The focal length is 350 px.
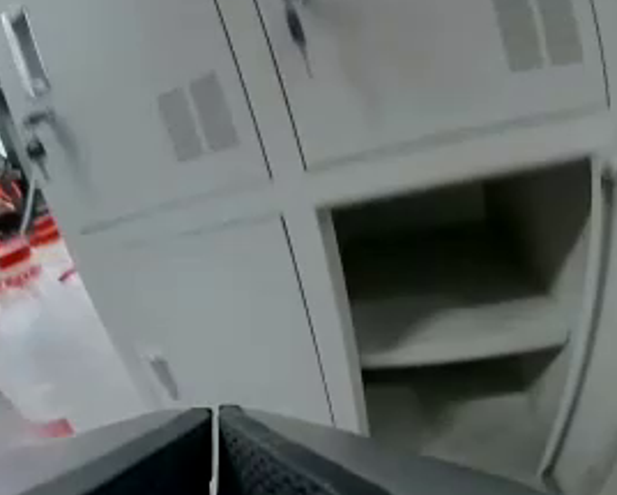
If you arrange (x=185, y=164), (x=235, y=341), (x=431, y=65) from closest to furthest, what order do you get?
1. (x=431, y=65)
2. (x=185, y=164)
3. (x=235, y=341)

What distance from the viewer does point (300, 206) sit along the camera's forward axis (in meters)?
0.325

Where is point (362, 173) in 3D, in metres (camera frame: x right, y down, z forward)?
(0.048, -0.064, 0.308)

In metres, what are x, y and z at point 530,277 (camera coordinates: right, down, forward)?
(0.319, 0.043, 0.483)

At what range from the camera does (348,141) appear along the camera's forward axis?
296 millimetres

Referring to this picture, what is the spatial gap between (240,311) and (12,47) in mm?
409

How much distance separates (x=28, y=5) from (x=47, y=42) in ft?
0.174

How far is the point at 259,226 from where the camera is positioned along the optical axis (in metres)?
0.337

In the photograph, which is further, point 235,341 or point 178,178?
point 235,341

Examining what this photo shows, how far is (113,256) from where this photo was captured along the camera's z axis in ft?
1.206

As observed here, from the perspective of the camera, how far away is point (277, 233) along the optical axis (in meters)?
0.338

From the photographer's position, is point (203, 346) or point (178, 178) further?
point (203, 346)

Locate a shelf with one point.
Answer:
(466, 321)

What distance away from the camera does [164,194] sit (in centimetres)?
33.0

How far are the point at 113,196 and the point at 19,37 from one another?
0.221 metres

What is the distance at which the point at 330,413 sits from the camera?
43.9 cm

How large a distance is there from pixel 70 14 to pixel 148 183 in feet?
0.649

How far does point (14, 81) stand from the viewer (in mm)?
285
